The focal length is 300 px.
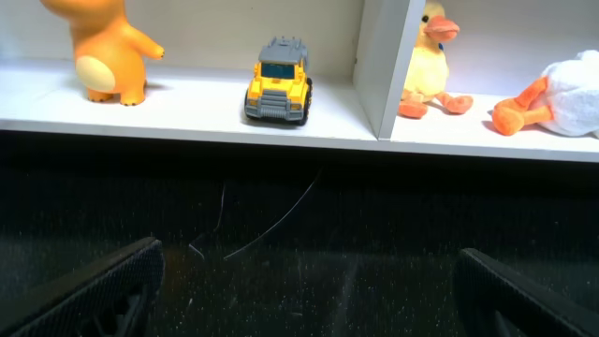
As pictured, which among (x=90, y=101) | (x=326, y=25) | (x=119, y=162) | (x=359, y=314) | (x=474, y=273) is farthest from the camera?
(x=326, y=25)

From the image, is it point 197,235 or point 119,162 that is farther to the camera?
point 119,162

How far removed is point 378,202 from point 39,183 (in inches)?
15.71

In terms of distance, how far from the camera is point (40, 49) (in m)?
0.45

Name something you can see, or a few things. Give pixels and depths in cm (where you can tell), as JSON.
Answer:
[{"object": "yellow truck", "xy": [279, 80], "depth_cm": 28.8}, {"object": "thin cable", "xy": [278, 223]}]

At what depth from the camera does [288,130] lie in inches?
12.05

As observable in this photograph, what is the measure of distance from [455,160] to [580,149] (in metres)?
0.14

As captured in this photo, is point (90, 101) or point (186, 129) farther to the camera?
point (90, 101)

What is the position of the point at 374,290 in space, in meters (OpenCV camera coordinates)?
(0.069, 0.104, 0.260)

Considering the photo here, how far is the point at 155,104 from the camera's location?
0.34 meters

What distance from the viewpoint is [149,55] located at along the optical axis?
0.32 meters

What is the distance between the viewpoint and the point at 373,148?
0.31m

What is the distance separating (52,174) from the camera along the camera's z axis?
36.7 centimetres

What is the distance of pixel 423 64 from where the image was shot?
0.34 meters

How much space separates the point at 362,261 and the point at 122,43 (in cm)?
32.0

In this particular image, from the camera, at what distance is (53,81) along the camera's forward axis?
1.240ft

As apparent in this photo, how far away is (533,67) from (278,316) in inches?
18.71

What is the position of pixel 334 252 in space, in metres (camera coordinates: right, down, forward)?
(0.039, 0.080, 0.293)
